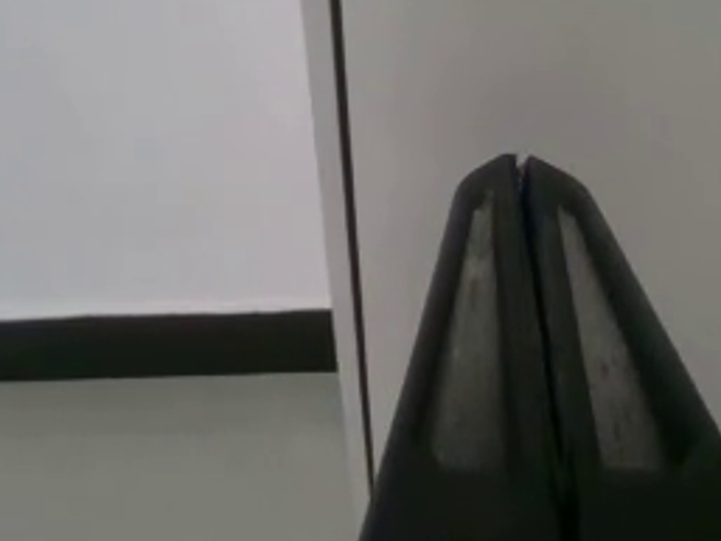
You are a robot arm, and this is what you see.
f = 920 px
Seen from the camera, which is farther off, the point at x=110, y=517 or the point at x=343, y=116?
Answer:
The point at x=110, y=517 is deeper.
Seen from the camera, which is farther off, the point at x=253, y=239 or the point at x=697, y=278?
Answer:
The point at x=253, y=239 is deeper.
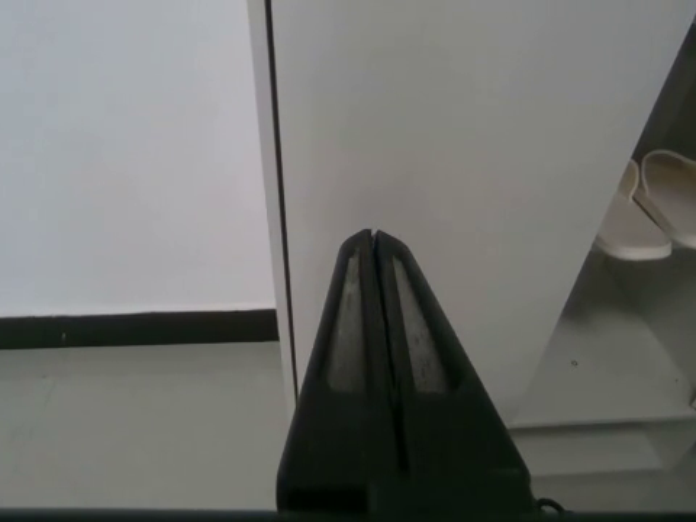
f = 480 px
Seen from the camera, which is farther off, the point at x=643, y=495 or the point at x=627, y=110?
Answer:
The point at x=643, y=495 is deeper.
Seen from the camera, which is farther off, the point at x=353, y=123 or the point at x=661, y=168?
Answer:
The point at x=661, y=168 is deeper.
